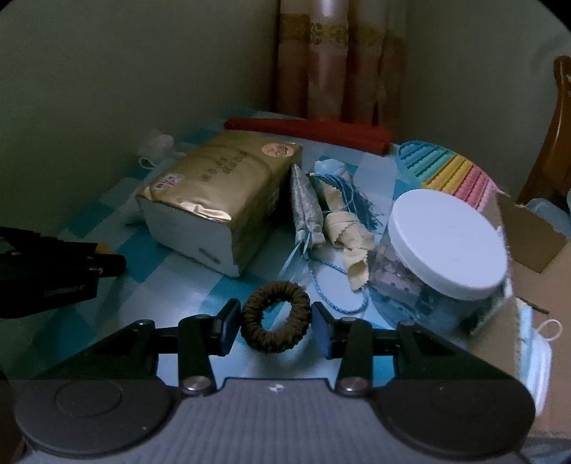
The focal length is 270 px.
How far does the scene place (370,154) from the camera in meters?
0.368

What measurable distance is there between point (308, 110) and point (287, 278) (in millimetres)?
442

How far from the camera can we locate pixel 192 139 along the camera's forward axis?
0.384 m

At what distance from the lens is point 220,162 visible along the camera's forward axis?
8.32 inches

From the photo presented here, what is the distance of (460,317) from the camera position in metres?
0.146

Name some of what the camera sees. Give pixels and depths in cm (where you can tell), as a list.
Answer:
- hair tie (275,316)
- tissue pack (221,200): 17.8 cm

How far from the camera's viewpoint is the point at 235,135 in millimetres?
255

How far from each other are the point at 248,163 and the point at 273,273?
9.1 cm

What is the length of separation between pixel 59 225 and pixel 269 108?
531 mm

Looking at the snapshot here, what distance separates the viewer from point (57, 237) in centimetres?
23.2

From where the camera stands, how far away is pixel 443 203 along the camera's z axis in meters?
0.171

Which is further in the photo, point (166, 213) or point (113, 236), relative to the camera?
point (113, 236)

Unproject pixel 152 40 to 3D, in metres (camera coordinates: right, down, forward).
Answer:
(-0.166, -0.270, 0.244)

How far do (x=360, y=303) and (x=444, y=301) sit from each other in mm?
68

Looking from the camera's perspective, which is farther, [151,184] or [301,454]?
[151,184]

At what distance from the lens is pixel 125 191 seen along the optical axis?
0.942 ft

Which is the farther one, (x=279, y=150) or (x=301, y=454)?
(x=279, y=150)

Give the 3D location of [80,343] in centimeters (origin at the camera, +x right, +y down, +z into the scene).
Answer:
(-15.2, 7.5, 15.3)
